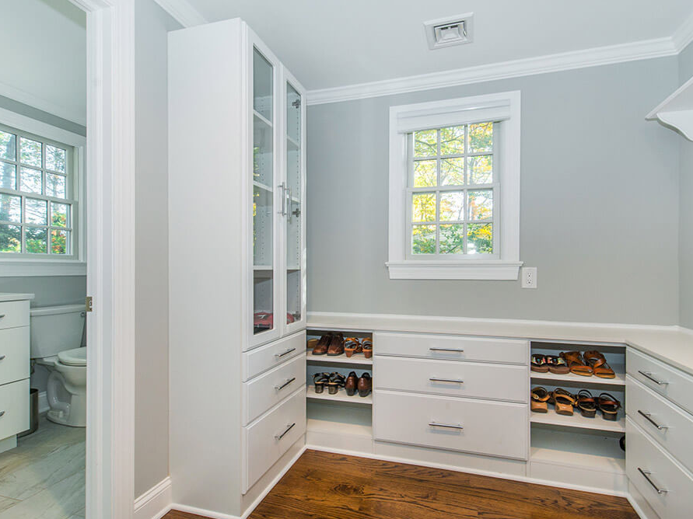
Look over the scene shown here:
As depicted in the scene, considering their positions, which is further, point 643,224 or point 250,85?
point 643,224

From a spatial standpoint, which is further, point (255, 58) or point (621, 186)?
point (621, 186)

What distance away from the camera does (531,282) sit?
7.51 feet

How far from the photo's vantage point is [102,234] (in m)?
1.52

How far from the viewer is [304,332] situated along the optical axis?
2326 millimetres

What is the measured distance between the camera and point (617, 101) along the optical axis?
2.17 meters

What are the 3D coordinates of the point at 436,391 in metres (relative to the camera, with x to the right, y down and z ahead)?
(0.51, 0.75, 2.07)

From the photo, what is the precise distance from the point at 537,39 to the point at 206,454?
9.07ft

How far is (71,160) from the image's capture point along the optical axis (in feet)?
10.8

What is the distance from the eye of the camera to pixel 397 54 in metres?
2.29

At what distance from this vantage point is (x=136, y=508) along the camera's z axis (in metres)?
1.59

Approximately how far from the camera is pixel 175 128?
5.85ft

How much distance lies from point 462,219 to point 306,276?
111 cm

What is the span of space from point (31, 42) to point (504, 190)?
9.54 feet

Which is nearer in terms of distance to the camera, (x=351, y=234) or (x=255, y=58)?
(x=255, y=58)

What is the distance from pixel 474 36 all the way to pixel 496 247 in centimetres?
124

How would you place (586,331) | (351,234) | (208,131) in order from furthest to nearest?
(351,234) > (586,331) > (208,131)

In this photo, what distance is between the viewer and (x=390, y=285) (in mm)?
2562

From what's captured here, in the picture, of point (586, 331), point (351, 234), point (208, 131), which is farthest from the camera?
point (351, 234)

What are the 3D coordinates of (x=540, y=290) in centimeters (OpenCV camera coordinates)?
(120, 19, 228)

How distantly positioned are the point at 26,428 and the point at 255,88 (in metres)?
2.44

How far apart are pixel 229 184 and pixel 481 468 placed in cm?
198

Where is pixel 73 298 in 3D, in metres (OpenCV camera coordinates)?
(-2.26, 0.33, 3.18)
